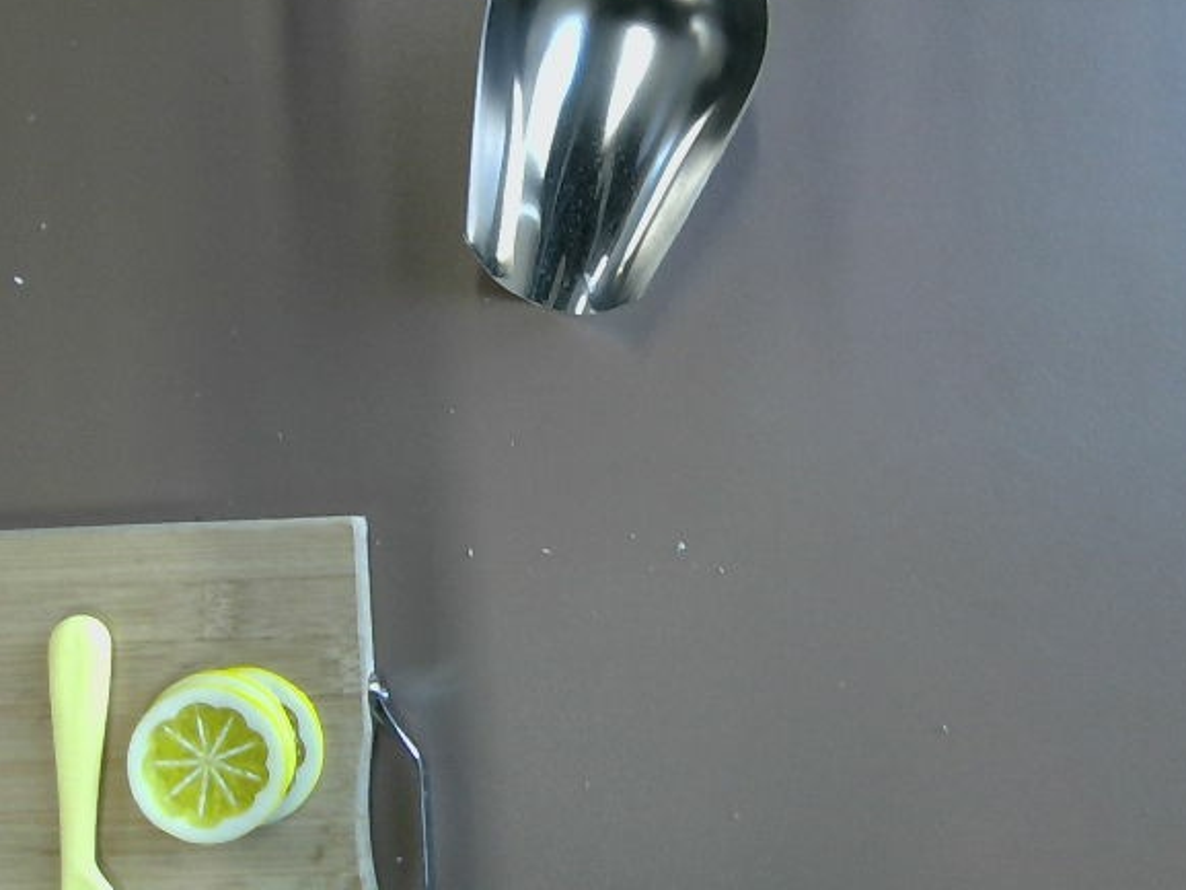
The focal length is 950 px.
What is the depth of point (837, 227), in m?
0.365
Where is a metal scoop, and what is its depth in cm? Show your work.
Pixel: (627, 7)
Edge pixels: (476, 86), (737, 121)
Span in pixels = √((737 − 476)² + (121 − 86)²) = 263 px
Physical span ≈ 9.2 cm
Distance from the camera = focal length × physical span / span in pixels = 950 × 9.2 / 263 = 33.2 cm
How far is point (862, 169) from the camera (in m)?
0.364
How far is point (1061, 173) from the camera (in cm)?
36.2
